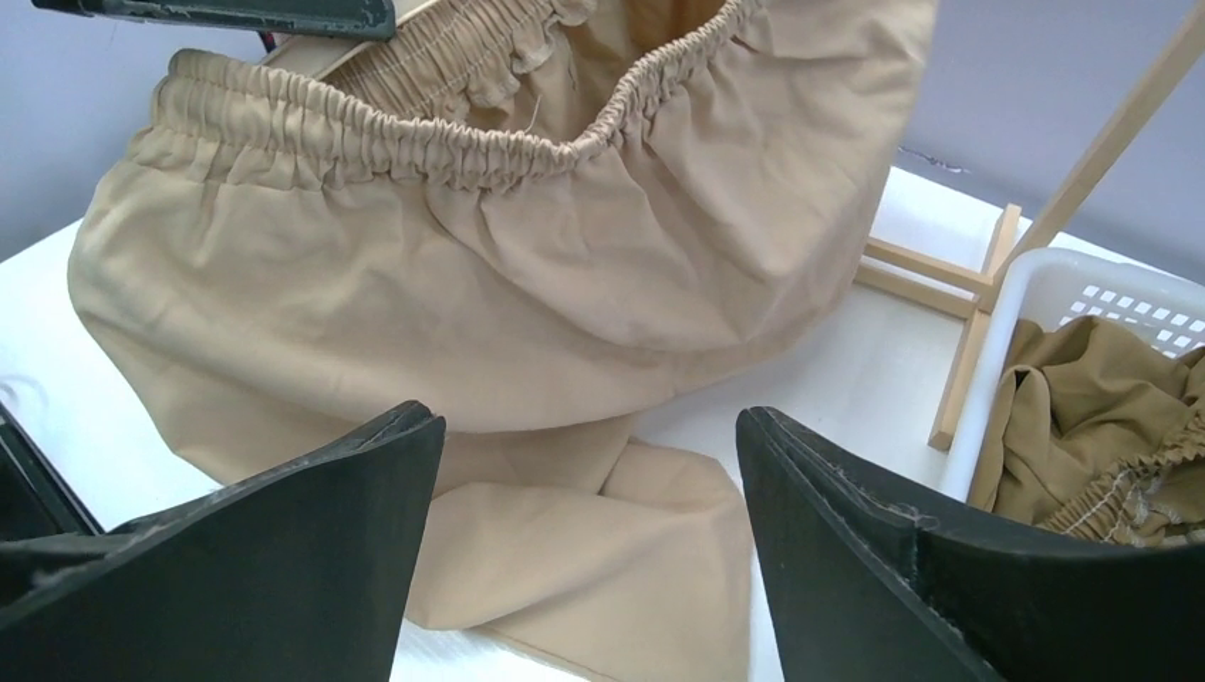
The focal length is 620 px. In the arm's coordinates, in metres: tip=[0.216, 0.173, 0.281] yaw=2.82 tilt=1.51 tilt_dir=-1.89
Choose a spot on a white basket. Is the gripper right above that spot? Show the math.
White basket: at (1065, 284)
Where the gripper would land: (613, 639)
Offset right in the picture ≈ 0.316 m
Offset up in the picture ≈ 0.205 m
Picture right, in the arm's axes = (cos(yaw), sin(yaw)) = (cos(2.82), sin(2.82)) = (-0.949, 0.316)
Picture up, in the arm's axes = (-sin(yaw), cos(yaw)) = (-0.316, -0.949)
Move = offset right × picture right + offset up × picture up = 0.316 × (-0.949, 0.316) + 0.205 × (-0.316, -0.949) = (-0.365, -0.095) m
Goal = tip + move = (0.216, 0.173) + (-0.365, -0.095) = (-0.149, 0.078) m
Distance to move = √((-0.365)² + (-0.095)²) = 0.377 m
Lined up (within 0.02 m)? 0.377 ≥ 0.02, so no
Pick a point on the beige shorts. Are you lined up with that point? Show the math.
Beige shorts: at (516, 228)
Where the gripper would land: (613, 639)
Offset right in the picture ≈ -0.031 m
Offset up in the picture ≈ 0.098 m
Picture right, in the arm's axes = (cos(yaw), sin(yaw)) = (cos(2.82), sin(2.82)) = (-0.949, 0.316)
Picture up, in the arm's axes = (-sin(yaw), cos(yaw)) = (-0.316, -0.949)
Move = offset right × picture right + offset up × picture up = -0.031 × (-0.949, 0.316) + 0.098 × (-0.316, -0.949) = (-0.002, -0.103) m
Goal = tip + move = (0.216, 0.173) + (-0.002, -0.103) = (0.214, 0.070) m
Distance to move = √((-0.002)² + (-0.103)²) = 0.103 m
Lined up (within 0.02 m)? 0.103 ≥ 0.02, so no
